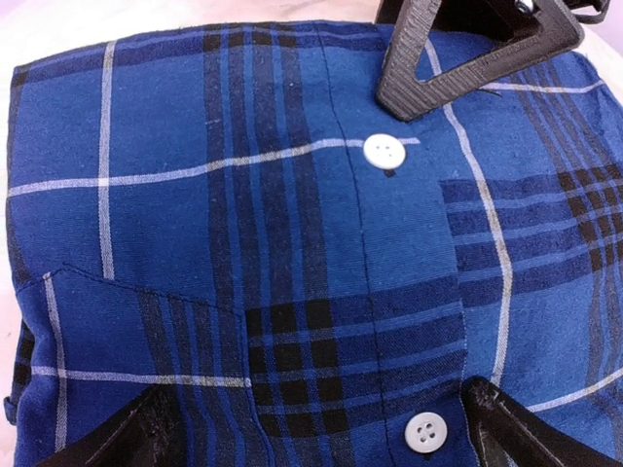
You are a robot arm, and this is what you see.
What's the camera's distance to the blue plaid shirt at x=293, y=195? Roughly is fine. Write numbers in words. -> eleven centimetres
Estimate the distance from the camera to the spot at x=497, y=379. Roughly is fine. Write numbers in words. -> nine centimetres
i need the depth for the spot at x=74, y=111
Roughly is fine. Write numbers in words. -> ten centimetres
